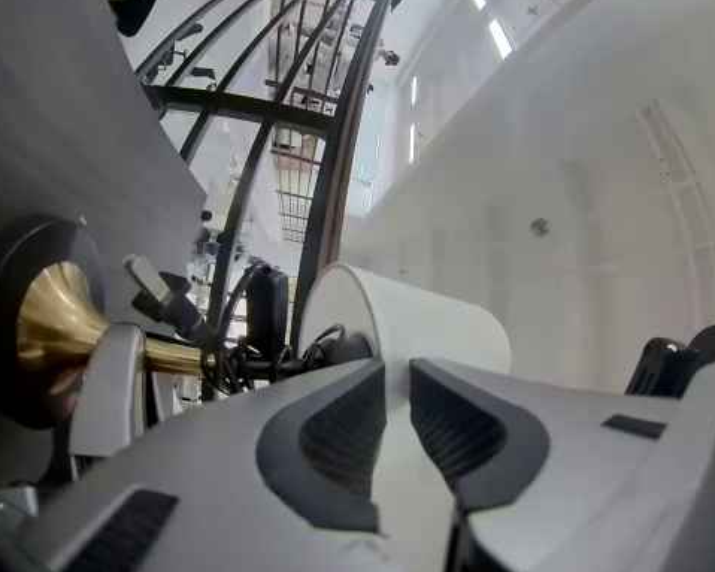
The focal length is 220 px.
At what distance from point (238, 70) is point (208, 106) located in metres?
0.174

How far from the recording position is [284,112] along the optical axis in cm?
50.8

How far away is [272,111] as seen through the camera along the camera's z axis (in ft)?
1.633

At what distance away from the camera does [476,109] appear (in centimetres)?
152.2

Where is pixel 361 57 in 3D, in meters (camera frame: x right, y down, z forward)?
(-0.007, -0.813, 0.564)

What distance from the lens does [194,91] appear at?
45.1 cm

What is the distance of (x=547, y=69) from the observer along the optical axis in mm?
859

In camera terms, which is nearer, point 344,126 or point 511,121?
point 344,126

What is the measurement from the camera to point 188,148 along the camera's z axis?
470 mm

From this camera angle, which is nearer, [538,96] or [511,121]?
[538,96]

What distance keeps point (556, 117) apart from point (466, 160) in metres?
1.111

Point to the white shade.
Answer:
[418,321]

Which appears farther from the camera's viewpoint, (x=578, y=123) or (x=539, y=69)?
(x=578, y=123)

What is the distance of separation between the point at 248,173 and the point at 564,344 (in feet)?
9.409

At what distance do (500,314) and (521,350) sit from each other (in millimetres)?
554

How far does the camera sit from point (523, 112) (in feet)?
4.396

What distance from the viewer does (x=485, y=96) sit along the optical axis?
4.419 feet

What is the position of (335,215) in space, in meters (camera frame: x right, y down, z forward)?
(-0.051, -0.153, 0.477)
